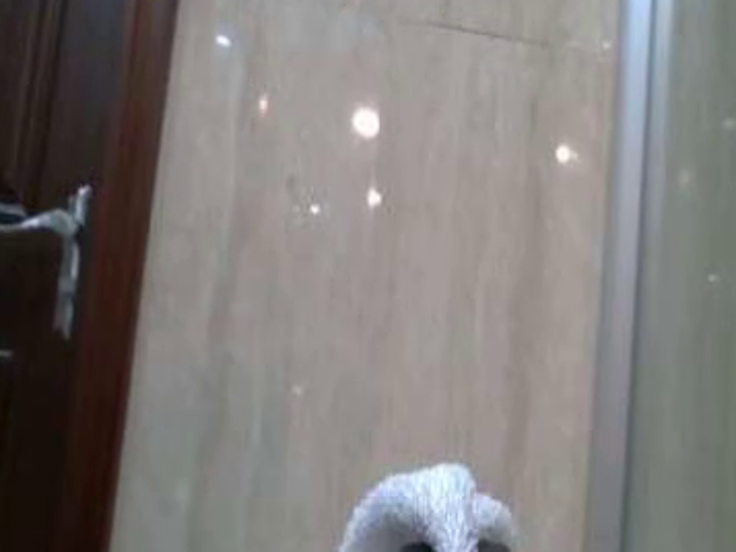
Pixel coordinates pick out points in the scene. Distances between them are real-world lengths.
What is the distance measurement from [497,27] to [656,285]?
0.917ft

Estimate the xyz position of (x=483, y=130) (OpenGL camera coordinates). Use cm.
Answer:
(13.1, 12.0, -74.5)

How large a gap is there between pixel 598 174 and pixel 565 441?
226 mm

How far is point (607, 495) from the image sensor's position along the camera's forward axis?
0.64 meters

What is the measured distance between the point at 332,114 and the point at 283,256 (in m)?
0.13

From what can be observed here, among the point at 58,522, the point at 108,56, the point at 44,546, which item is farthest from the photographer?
the point at 108,56

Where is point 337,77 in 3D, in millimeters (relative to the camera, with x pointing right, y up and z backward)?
(-31, 164, -761)

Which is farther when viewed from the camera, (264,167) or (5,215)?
(5,215)

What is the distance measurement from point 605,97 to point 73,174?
639 mm

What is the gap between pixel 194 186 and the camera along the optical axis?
746mm

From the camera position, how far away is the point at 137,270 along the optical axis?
2.357 feet

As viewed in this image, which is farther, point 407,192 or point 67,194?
point 67,194

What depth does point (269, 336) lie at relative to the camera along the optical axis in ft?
2.35

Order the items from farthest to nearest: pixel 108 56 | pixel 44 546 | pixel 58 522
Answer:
1. pixel 108 56
2. pixel 44 546
3. pixel 58 522

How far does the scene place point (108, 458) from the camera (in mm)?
687

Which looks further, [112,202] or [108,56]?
[108,56]

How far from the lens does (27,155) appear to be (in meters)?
0.86

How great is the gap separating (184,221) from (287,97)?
15.1cm

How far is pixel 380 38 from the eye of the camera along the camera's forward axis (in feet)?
2.51

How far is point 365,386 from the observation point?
70.5cm

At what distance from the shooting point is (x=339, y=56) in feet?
2.51

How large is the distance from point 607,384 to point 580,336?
0.05 meters

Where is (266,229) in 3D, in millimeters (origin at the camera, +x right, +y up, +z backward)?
(-106, 36, -736)
